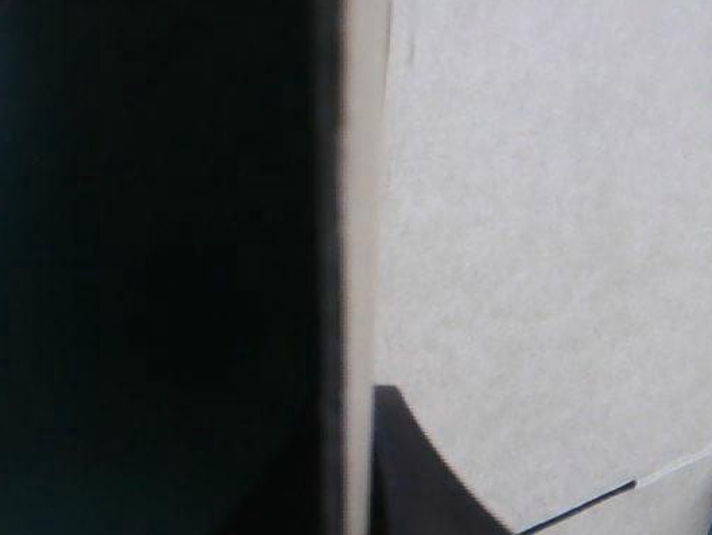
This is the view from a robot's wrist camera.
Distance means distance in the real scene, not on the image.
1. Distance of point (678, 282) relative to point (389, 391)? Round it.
It comes to 0.14 m.
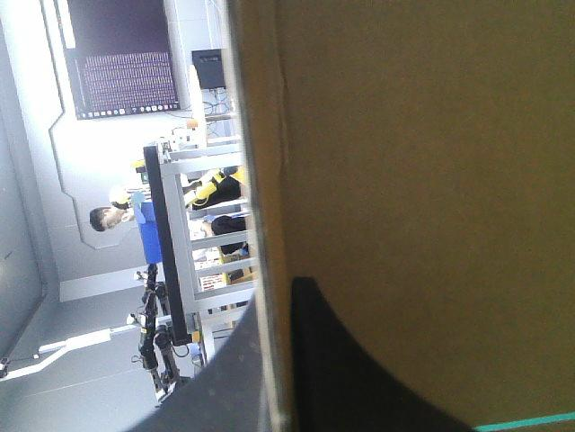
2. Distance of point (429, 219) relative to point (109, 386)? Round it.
It comes to 3.55 m.
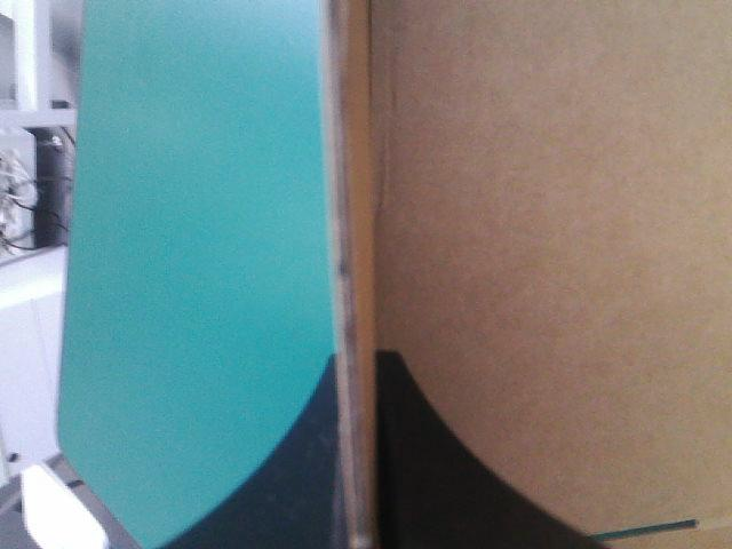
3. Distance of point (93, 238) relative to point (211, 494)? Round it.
It comes to 0.22 m.
